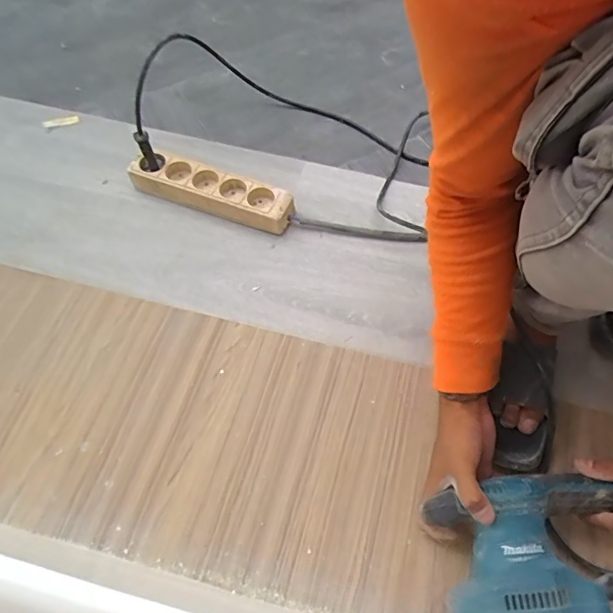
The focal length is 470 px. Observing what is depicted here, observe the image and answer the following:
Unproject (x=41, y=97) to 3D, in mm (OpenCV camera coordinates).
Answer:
(-436, -344, 859)

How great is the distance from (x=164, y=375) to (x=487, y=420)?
390mm

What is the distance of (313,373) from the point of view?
0.588 metres

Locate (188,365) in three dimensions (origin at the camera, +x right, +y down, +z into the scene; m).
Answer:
(-0.148, 0.077, 0.604)

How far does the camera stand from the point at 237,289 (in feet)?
2.149

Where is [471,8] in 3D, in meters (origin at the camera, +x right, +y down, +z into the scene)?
(0.079, -0.141, 0.229)

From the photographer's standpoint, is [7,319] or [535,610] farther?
[7,319]

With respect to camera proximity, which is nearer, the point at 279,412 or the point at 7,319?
the point at 279,412

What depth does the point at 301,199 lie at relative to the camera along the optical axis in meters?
0.733

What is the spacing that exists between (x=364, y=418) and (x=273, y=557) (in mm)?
183

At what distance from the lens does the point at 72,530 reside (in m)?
0.514

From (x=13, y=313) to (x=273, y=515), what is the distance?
1.430 ft

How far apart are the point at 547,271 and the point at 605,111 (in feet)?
0.328

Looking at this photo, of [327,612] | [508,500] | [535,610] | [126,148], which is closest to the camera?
[535,610]

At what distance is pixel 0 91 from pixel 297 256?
1.997ft

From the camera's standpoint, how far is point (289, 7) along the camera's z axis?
38.62 inches

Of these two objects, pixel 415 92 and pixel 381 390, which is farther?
pixel 415 92

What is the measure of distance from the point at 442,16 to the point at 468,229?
21.9 centimetres

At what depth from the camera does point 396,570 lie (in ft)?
1.537

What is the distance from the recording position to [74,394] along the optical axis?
1.942ft

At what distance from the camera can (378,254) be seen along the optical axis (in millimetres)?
674

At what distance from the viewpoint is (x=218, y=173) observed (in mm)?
718

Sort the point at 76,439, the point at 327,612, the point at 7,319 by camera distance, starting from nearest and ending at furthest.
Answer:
the point at 327,612 → the point at 76,439 → the point at 7,319
